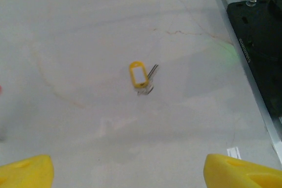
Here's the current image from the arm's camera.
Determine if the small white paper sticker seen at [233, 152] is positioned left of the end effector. no
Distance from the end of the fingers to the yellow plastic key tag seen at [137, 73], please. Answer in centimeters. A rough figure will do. 19 cm away.
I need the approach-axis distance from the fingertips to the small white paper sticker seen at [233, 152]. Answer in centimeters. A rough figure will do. Estimated 9 cm.
